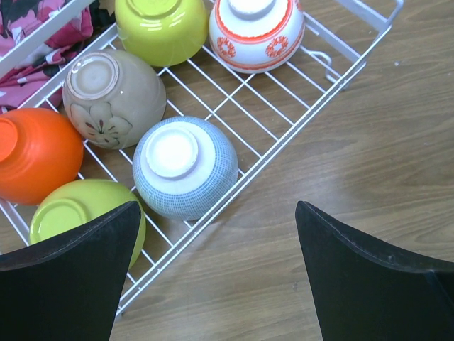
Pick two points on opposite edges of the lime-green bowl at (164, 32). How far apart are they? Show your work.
Real size ≈ 10.1 cm
Edges: (118, 33), (207, 33)
Size in pixels = 207 - 118 = 89 px
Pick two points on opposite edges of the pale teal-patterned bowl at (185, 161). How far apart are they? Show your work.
Real size ≈ 10.2 cm
Edges: (145, 202), (220, 130)
Size in pixels = √((220 - 145)² + (202 - 130)²) = 104 px
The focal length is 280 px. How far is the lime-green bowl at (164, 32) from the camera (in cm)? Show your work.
Depth = focal length · real size / size in pixels = 280 · 10.1 / 89 = 31.8 cm
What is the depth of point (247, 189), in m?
0.34
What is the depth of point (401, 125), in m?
0.34
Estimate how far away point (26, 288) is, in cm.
6.8
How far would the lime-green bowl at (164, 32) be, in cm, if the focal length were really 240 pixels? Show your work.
Depth = focal length · real size / size in pixels = 240 · 10.1 / 89 = 27.2 cm
